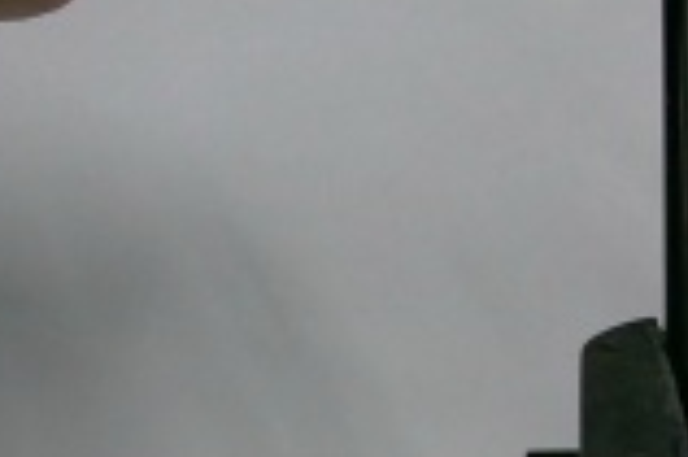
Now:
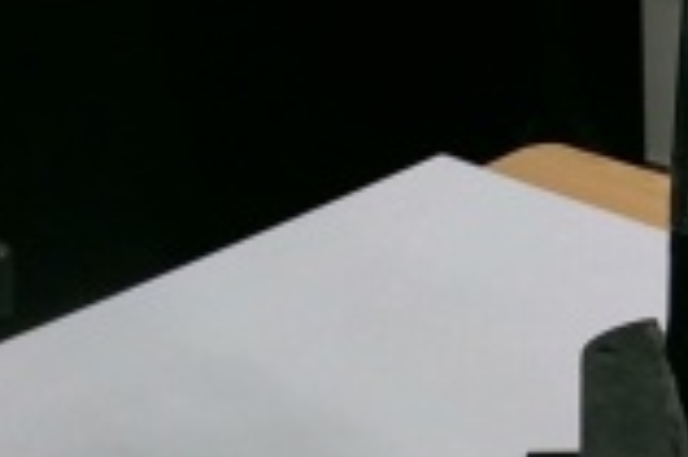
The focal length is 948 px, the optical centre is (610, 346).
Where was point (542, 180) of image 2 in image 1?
out of view
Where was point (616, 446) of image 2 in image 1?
on the gripper
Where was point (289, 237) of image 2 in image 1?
out of view
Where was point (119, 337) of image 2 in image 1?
out of view
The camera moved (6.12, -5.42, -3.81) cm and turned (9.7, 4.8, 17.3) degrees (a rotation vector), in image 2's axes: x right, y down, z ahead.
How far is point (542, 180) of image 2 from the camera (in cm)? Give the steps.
Match in image 1: out of view, so can't triangulate
Depth by eye: about 67.5 cm
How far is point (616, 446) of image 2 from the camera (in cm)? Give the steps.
Match in image 1: it moves with the camera, so can't triangulate
Depth by eye: about 8.2 cm
